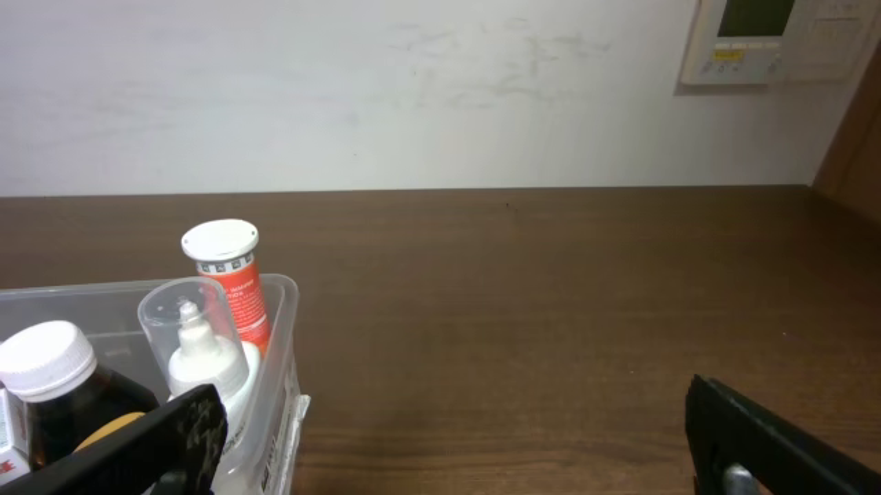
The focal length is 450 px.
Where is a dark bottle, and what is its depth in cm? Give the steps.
Position in the image: (77, 396)
Endpoints: (35, 325), (93, 433)
Size in the image = √((93 - 35)² + (433 - 325)²) = 123 px
Physical size ≈ 5.5 cm
Distance from the camera = focal length · physical size / size in the image = 450 · 5.5 / 123 = 20.1 cm
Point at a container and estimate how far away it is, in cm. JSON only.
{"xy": [255, 472], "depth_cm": 18.0}
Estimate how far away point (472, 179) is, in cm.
62.3
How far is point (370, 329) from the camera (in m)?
0.372
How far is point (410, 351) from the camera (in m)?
0.351
